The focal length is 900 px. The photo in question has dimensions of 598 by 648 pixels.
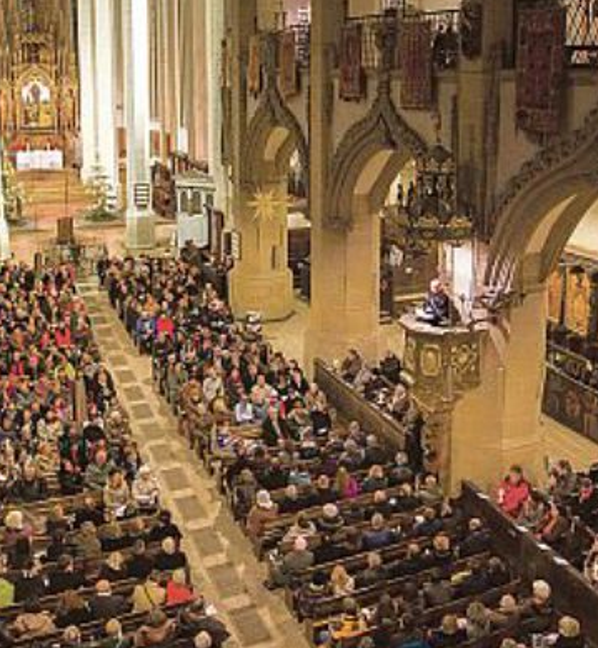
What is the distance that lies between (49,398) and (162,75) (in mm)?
24242

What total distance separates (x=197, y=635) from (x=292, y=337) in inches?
471

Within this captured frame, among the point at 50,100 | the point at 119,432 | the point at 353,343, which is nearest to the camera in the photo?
the point at 119,432

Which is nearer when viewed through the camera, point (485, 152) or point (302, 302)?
point (485, 152)

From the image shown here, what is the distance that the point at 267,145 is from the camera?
2024 cm

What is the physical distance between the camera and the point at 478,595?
32.5 feet

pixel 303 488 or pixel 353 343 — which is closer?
pixel 303 488

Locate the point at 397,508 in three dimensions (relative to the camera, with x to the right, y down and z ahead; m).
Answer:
(1.25, 2.30, 11.70)

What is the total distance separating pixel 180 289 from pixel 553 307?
27.9 ft

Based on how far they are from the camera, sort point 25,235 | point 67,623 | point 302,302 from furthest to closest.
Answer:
point 25,235
point 302,302
point 67,623

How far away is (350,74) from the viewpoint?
15139 mm

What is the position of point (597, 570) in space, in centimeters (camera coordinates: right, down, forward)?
(331, 270, 1033)

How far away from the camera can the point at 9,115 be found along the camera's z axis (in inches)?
1710

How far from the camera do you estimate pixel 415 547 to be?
35.5 ft

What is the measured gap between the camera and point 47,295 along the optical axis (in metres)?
20.6

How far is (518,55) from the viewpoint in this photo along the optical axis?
10.8 m

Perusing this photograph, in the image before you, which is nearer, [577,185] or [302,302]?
[577,185]

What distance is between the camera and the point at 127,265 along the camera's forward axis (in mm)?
23489

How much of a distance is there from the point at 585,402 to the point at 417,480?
14.3 feet

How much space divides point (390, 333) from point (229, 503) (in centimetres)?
801

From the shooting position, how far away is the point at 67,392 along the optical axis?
15.2m

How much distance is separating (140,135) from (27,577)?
1957 cm

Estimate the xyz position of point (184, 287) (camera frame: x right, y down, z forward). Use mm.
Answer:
(-2742, -908, 21605)
